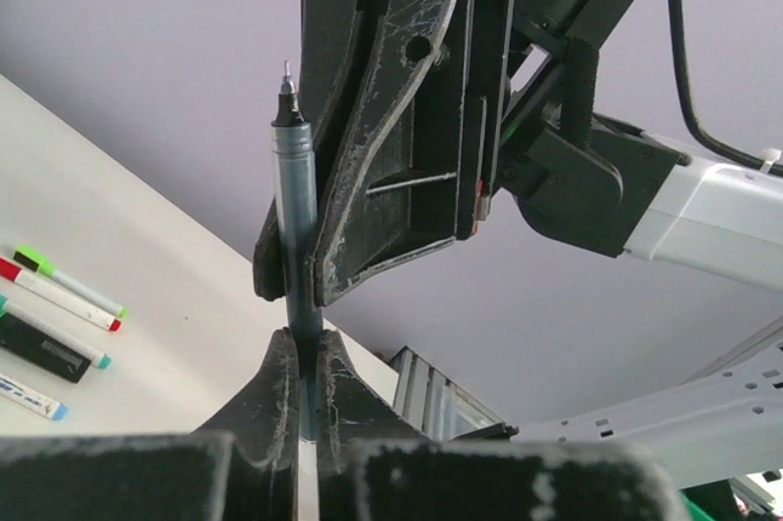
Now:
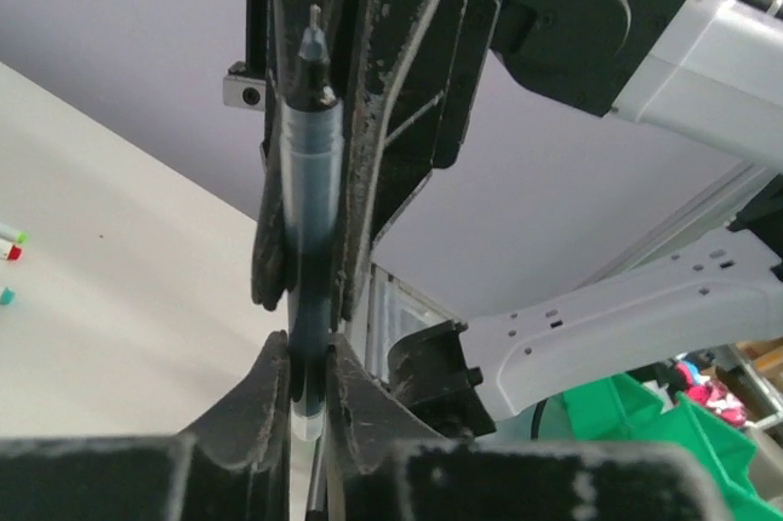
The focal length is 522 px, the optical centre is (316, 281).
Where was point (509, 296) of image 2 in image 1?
[568, 412]
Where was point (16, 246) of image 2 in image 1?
[117, 319]
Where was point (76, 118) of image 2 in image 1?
[177, 215]
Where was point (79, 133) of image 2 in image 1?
[177, 228]
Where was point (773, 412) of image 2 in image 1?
out of view
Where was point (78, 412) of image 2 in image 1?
hidden
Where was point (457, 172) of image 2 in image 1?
[516, 285]
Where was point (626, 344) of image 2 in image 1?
[680, 463]
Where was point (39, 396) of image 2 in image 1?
hidden
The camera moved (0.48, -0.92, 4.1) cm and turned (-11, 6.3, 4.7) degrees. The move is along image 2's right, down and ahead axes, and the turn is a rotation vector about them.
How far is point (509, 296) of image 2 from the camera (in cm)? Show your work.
Same point in image 1: (568, 412)
Lens distortion: small
Corrected for the turn = (568, 412) rotated by (11, -6.3, -4.7) degrees = (500, 289)
Parallax in x = 500 - 509 = -9 px, too small to triangulate
Depth by eye ≈ 72.9 cm
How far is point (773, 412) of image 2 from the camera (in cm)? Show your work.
Same point in image 1: out of view, so can't triangulate
Depth by eye ≈ 308.2 cm
